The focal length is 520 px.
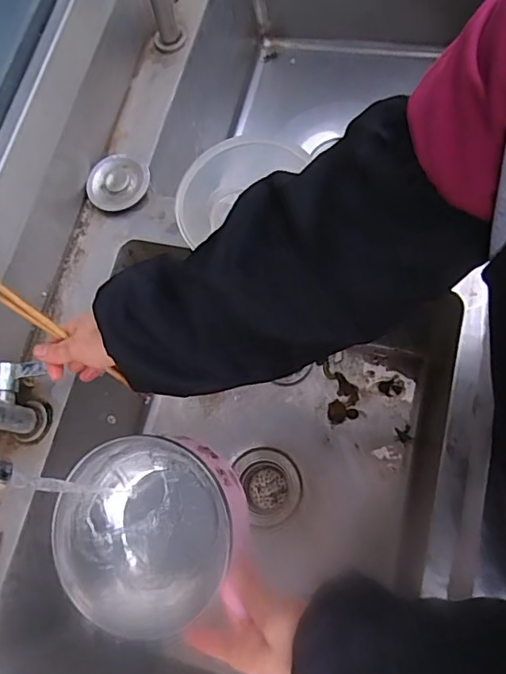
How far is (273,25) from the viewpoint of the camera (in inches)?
39.03

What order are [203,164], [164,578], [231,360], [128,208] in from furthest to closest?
[128,208] > [203,164] > [164,578] > [231,360]

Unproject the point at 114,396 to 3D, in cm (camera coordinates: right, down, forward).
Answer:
(-16.9, 7.3, 63.8)

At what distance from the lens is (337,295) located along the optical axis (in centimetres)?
33.8

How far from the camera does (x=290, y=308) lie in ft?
1.179

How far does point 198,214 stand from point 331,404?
0.349m

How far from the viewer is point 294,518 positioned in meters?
0.759

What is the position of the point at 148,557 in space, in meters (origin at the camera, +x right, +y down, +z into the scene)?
(-0.098, 0.208, 0.491)

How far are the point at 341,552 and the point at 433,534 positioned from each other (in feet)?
0.760

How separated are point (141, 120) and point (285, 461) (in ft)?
1.746

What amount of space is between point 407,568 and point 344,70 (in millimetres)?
845

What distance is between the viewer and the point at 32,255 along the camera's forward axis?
25.52 inches

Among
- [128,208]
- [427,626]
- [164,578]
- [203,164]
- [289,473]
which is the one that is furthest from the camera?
[289,473]

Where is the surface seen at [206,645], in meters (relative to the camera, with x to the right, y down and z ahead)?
(-0.037, 0.249, 0.421)

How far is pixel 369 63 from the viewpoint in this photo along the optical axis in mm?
964

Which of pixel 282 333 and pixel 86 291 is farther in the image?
pixel 86 291

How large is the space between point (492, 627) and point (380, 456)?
43.5 centimetres

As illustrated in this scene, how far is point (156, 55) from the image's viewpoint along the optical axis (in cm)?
75.1

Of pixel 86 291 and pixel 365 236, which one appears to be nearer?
pixel 365 236

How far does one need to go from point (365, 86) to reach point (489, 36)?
827mm

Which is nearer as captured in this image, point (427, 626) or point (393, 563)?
point (427, 626)

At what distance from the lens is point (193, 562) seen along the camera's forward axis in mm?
473

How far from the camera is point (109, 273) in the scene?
66.6 cm
